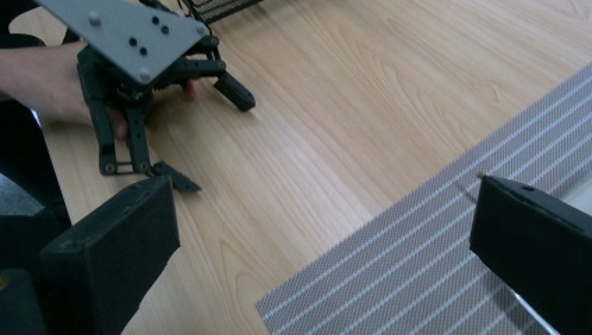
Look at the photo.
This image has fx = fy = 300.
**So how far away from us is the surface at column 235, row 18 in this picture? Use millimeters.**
377 millimeters.

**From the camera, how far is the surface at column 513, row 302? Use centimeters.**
20.7 centimeters.

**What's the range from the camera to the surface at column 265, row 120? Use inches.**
11.7 inches.

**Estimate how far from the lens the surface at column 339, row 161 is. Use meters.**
0.270 meters.

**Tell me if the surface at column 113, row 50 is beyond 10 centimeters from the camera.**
Yes.

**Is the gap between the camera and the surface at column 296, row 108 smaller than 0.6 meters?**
Yes.

